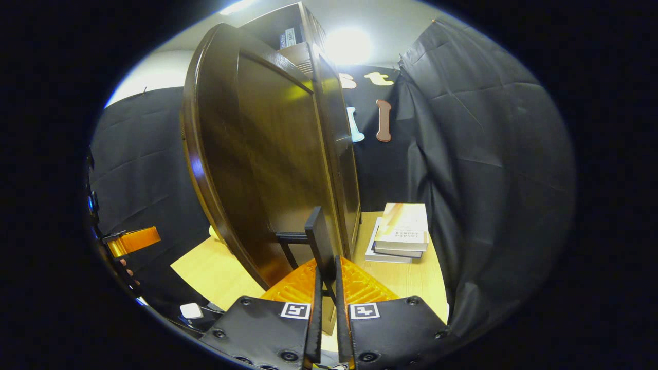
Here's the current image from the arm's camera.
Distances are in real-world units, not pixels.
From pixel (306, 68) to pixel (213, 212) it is 336 millimetres.
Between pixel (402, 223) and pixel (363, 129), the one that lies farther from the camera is pixel (363, 129).
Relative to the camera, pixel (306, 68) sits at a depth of 244 millimetres.
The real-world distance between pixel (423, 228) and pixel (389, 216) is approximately 162 millimetres.
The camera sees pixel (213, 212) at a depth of 76 millimetres.
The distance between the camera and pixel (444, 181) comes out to 818 millimetres.
